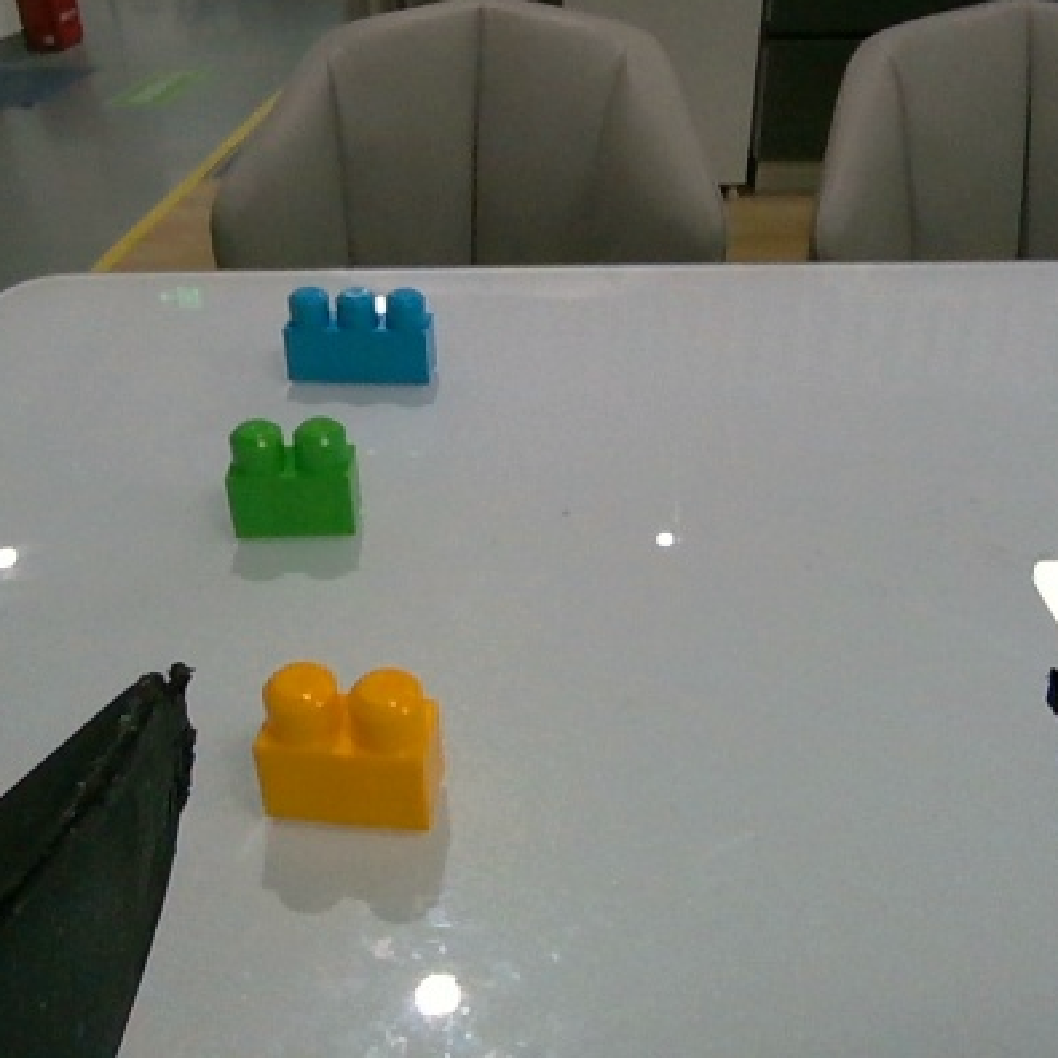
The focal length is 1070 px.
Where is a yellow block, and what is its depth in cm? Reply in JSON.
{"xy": [349, 743], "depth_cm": 37.9}
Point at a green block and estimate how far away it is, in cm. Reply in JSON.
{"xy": [293, 480], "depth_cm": 53.7}
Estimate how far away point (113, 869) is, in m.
0.084
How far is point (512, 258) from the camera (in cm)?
104.7
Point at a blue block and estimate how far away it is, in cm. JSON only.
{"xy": [360, 336], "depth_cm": 69.0}
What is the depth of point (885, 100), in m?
1.014
